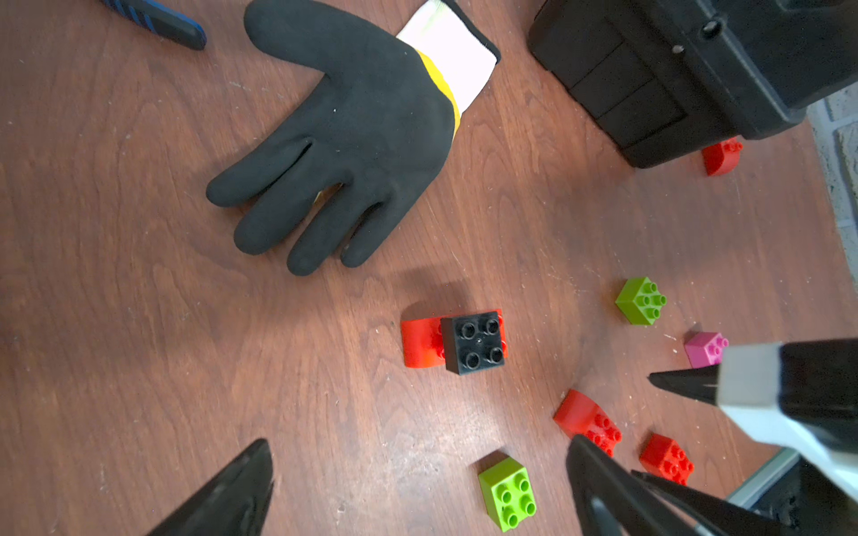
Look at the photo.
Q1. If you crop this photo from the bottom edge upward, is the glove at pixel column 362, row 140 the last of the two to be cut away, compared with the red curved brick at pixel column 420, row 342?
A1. yes

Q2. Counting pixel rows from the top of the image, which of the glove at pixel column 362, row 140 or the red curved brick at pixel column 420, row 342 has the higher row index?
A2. the red curved brick

